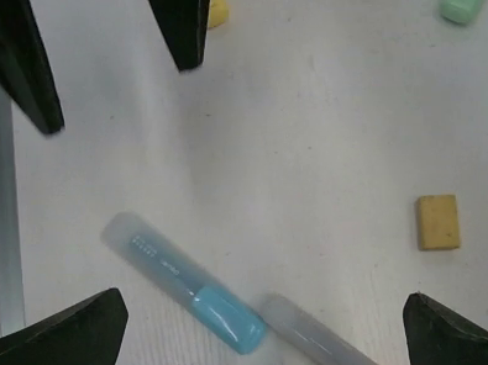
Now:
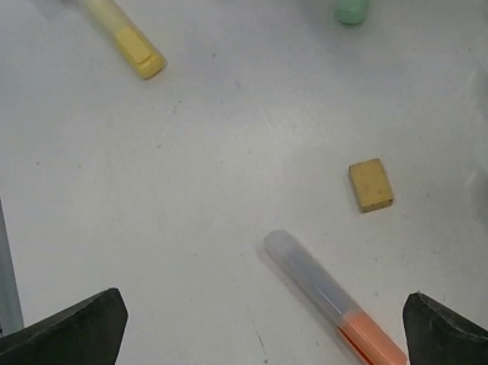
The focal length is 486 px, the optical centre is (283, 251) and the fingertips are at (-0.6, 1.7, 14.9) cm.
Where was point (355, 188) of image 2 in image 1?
[420, 222]
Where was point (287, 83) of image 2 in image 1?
[367, 75]
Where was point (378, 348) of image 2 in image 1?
out of view
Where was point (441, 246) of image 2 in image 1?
out of view
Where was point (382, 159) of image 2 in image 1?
[457, 197]
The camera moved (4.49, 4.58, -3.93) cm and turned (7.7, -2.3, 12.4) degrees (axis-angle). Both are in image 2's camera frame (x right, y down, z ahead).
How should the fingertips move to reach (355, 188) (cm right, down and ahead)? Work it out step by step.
Same point in image 1: (420, 222)
Lens distortion: small
Corrected for the turn = (420, 222) rotated by (-7.7, 2.3, -12.4) degrees = (438, 256)
Parallax in x = 438 − 355 = 83 px
Pixels from centre = 438 − 283 = 155 px
Depth = (focal length × move right − pixels from centre × move ahead) ÷ parallax = (486 × 4.49 − 155 × (-3.93)) ÷ 83 = (2182.14 − (-609.15)) ÷ 83 = 2791.29 ÷ 83 = 33.6 cm
Right of the camera = (x − centre x) × depth ÷ focal length = (355 − 283) × 33.6 ÷ 486 = 5.0 cm
Down from the camera = (y − centre y) × depth ÷ focal length = (188 − 251) × 33.6 ÷ 486 = -4.4 cm
From the fingertips = (right, down, depth) − fingertips = (5.0, -4.4, 33.6) − (-0.6, 1.7, 14.9) = (5.6, -6.1, 18.7) cm
Between the fingers? no
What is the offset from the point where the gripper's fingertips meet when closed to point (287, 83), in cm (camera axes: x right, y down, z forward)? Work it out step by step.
Same point in image 1: (367, 75)
Lens distortion: small
Corrected for the turn = (367, 75) rotated by (-7.7, 2.3, -12.4) degrees = (352, 129)
Parallax in x = 352 − 287 = 65 px
Pixels from centre = 352 − 283 = 69 px
Depth = (focal length × move right − pixels from centre × move ahead) ÷ parallax = (486 × 4.49 − 69 × (-3.93)) ÷ 65 = (2182.14 − (-271.17)) ÷ 65 = 2453.31 ÷ 65 = 37.7 cm
Right of the camera = (x − centre x) × depth ÷ focal length = (287 − 283) × 37.7 ÷ 486 = 0.3 cm
Down from the camera = (y − centre y) × depth ÷ focal length = (83 − 251) × 37.7 ÷ 486 = -13.0 cm
From the fingertips = (right, down, depth) − fingertips = (0.3, -13.0, 37.7) − (-0.6, 1.7, 14.9) = (0.9, -14.7, 22.8) cm
Between the fingers? no
